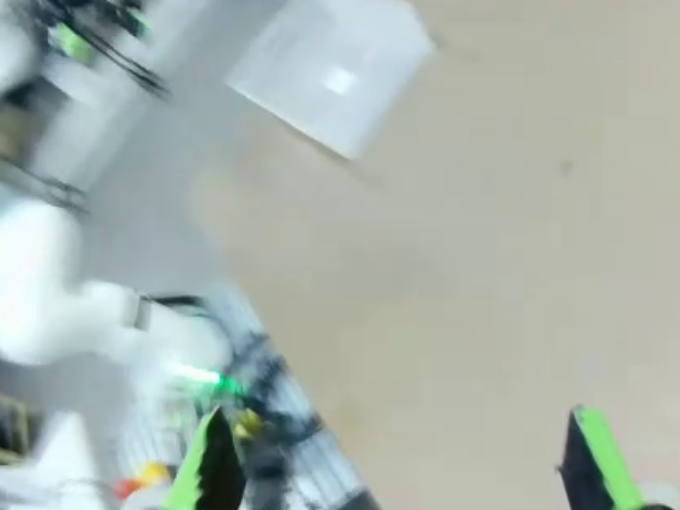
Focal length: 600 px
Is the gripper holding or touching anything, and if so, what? Nothing, its fingers are open.
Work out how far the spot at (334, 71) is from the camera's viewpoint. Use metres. 0.890
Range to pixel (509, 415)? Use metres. 0.479
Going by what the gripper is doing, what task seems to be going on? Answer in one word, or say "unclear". Unclear
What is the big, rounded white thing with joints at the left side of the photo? It looks like a white robot arm.
